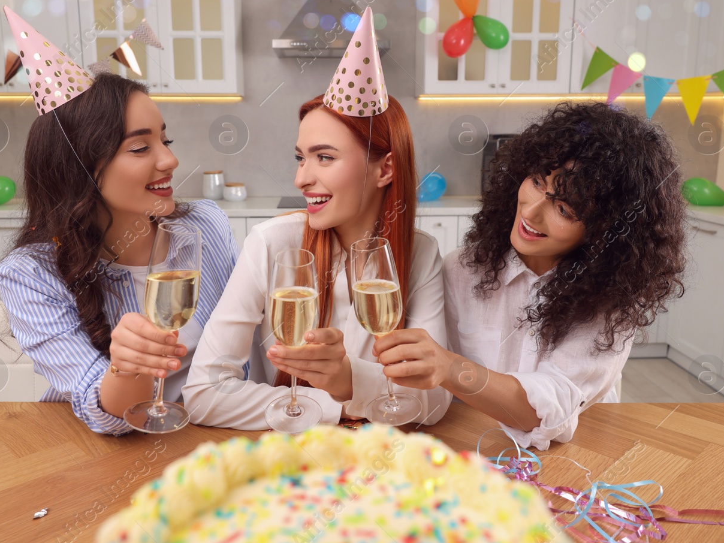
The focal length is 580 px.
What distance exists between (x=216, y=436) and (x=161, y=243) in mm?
373

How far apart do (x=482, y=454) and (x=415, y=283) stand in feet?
1.50

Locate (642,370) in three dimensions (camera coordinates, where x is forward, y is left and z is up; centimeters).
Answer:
(350, -167, -59)

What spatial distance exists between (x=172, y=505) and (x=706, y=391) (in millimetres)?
3502

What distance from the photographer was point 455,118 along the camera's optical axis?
3833 mm

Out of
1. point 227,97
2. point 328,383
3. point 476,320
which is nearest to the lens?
point 328,383

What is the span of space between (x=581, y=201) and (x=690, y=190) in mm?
2646

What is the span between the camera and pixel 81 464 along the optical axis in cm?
89

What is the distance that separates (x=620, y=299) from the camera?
1196mm

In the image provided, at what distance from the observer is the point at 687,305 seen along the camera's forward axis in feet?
11.2

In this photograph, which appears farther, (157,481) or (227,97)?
(227,97)

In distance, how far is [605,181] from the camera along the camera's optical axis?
3.86 ft

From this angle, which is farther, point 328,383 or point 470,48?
point 470,48

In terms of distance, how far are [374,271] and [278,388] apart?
365 millimetres

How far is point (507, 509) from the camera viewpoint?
1.49ft

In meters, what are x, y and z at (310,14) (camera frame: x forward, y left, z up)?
(3.36, 0.31, 1.52)

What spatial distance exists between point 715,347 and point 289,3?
3.22 metres

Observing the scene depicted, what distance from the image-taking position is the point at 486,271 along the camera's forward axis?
1.38m

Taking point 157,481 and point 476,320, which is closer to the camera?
point 157,481

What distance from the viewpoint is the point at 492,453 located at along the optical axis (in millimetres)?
959

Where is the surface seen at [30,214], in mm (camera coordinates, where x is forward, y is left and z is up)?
(1434, 838, 145)

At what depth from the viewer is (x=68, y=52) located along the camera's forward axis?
324 centimetres

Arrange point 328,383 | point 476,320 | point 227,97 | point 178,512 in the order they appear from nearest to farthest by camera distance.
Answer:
point 178,512 < point 328,383 < point 476,320 < point 227,97
